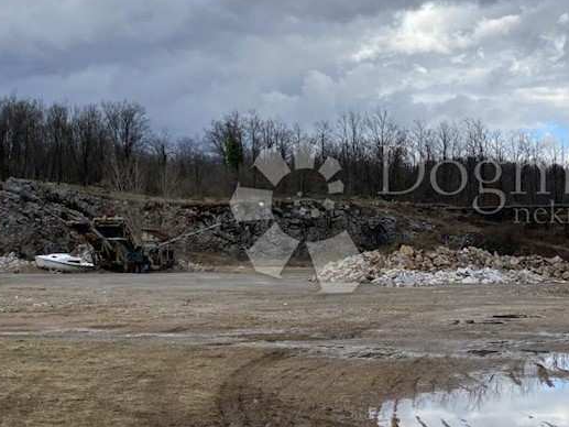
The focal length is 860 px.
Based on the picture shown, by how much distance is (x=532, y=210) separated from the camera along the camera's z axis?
5838cm

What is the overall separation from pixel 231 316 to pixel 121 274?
19305mm

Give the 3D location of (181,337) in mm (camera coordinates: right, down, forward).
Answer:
(-1903, 2375, 17148)

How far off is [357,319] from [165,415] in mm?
11402

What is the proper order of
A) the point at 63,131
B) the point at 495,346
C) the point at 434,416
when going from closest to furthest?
the point at 434,416 < the point at 495,346 < the point at 63,131

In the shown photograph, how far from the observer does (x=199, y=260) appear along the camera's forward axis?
50.0m

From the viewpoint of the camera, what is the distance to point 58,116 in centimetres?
8406

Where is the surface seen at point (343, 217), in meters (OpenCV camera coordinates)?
(3.99, 0.28, 57.13)

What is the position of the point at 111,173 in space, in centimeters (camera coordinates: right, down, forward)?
(-1302, -309, 7077)

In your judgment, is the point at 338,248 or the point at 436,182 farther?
the point at 436,182

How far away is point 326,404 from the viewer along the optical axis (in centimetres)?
1012

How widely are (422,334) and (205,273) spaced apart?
1046 inches

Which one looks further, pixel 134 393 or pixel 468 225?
pixel 468 225

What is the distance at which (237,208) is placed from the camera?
2260 inches

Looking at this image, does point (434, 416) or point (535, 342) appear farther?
point (535, 342)

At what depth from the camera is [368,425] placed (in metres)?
8.95

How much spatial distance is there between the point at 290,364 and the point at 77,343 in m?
4.31

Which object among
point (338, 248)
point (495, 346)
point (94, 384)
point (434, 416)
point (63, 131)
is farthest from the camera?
point (63, 131)

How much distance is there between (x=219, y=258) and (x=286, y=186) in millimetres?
20487

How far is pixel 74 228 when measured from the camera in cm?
4463

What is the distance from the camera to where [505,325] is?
18786mm

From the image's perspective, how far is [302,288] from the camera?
32078 millimetres

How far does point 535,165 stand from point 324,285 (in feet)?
152
